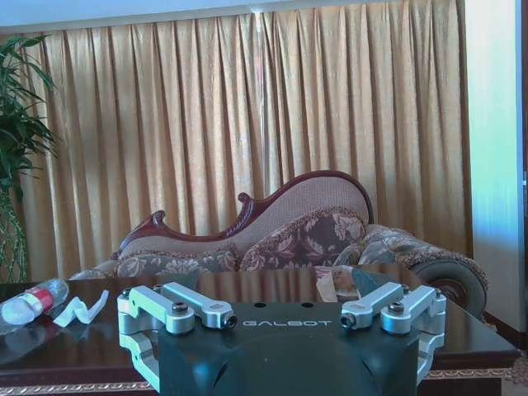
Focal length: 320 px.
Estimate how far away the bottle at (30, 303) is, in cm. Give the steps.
Actual size ≈ 5.7 cm
Edge pixels: (24, 292), (37, 316)
Size in the image = √((37 - 24)² + (316 - 292)²) = 27 px
Distance from the camera = focal length · actual size / size in the image = 320 · 5.7 / 27 = 67.6 cm
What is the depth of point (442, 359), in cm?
45.6
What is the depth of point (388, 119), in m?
2.568
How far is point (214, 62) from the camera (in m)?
2.557
